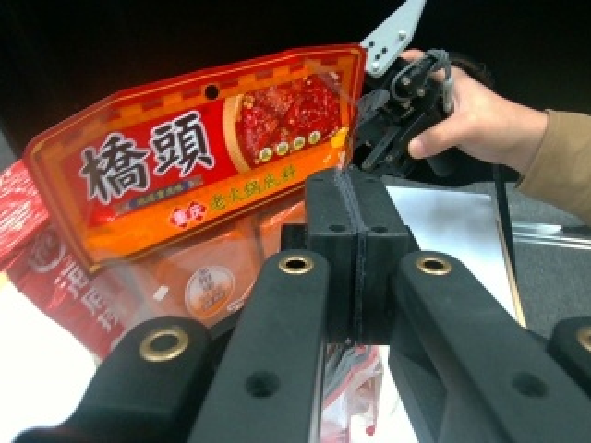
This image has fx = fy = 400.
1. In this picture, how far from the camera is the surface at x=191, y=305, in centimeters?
Around 24.8cm
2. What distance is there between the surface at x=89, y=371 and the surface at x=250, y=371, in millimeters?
Around 357mm
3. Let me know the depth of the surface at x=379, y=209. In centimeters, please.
Around 10.1cm
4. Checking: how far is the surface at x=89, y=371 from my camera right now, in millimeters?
Around 348mm
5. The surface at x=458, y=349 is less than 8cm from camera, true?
Yes
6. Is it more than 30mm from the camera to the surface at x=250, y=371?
Yes
